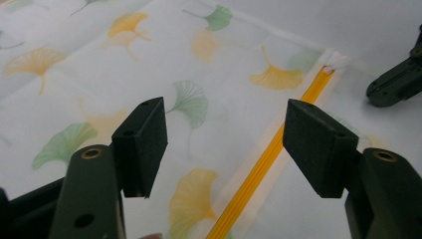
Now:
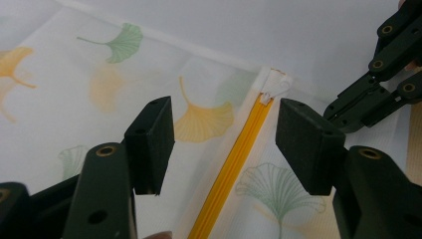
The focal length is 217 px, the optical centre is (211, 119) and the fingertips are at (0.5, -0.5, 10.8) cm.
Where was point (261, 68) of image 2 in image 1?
[326, 49]
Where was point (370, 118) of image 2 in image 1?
[407, 91]
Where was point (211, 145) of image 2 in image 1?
[285, 94]
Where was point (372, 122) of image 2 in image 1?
[408, 95]
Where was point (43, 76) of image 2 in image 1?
[157, 33]
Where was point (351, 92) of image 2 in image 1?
[393, 72]
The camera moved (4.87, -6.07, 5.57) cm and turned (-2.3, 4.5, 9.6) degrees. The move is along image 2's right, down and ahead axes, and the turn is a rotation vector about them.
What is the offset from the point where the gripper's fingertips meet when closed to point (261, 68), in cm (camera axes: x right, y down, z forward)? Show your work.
Same point in image 1: (326, 49)
Lens distortion: small
Corrected for the turn = (326, 49) rotated by (2.3, -4.5, -9.6) degrees = (293, 25)
Disparity in y = 25 - 68 = -43 px
Pixels from centre = 25 - 119 = -94 px
Depth = (focal length * move down - pixels from centre * move ahead) / disparity = (217 * (-6.07) - (-94) * 5.57) / (-43) = (-1317.19 - (-523.58)) / (-43) = -793.61 / (-43) = 18.5 cm
Right of the camera = (x - centre x) * depth / focal length = (261 - 211) * 18.5 / 217 = 4.3 cm
Down from the camera = (y - centre y) * depth / focal length = (68 - 119) * 18.5 / 217 = -4.3 cm
From the fingertips = (right, down, depth) - fingertips = (4.3, -4.3, 18.5) - (0.5, -0.5, 10.8) = (3.8, -3.8, 7.7) cm
Between the fingers? no
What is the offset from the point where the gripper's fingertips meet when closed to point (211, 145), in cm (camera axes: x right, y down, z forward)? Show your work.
Same point in image 1: (285, 94)
Lens distortion: small
Corrected for the turn = (285, 94) rotated by (2.3, -4.5, -9.6) degrees = (261, 75)
Disparity in y = 75 - 145 = -70 px
Pixels from centre = 75 - 119 = -44 px
Depth = (focal length * move down - pixels from centre * move ahead) / disparity = (217 * (-6.07) - (-44) * 5.57) / (-70) = (-1317.19 - (-245.08)) / (-70) = -1072.11 / (-70) = 15.3 cm
Right of the camera = (x - centre x) * depth / focal length = (211 - 211) * 15.3 / 217 = 0.0 cm
Down from the camera = (y - centre y) * depth / focal length = (145 - 119) * 15.3 / 217 = 1.8 cm
From the fingertips = (right, down, depth) - fingertips = (0.0, 1.8, 15.3) - (0.5, -0.5, 10.8) = (-0.5, 2.3, 4.5) cm
Between the fingers? no
